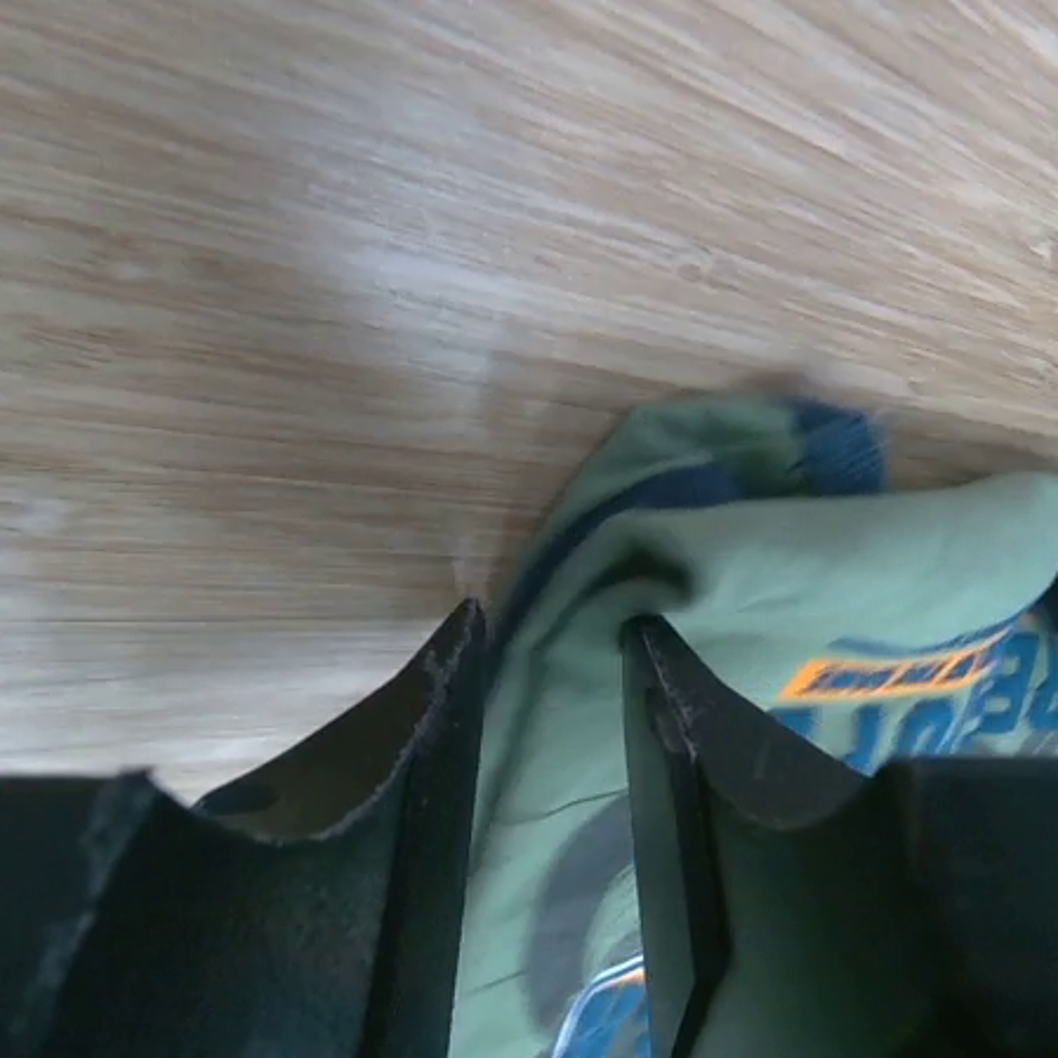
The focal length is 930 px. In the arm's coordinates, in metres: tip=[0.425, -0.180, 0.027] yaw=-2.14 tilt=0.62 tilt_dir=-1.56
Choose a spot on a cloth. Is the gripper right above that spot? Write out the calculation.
Cloth: at (851, 604)
Spot straight below the gripper: (556, 615)
Error right in the picture ≈ 0.053 m
Error up in the picture ≈ -0.009 m
Picture right, in the arm's axes = (cos(yaw), sin(yaw)) = (cos(-2.14), sin(-2.14)) = (-0.539, -0.842)
Picture up, in the arm's axes = (-sin(yaw), cos(yaw)) = (0.842, -0.539)
Move = error right × picture right + error up × picture up = 0.053 × (-0.539, -0.842) + (-0.009) × (0.842, -0.539) = (-0.036, -0.040) m
Goal = tip + move = (0.425, -0.180) + (-0.036, -0.040) = (0.389, -0.220) m
Distance to move = √((-0.036)² + (-0.040)²) = 0.054 m
Lined up (within 0.02 m)? 0.054 ≥ 0.02, so no
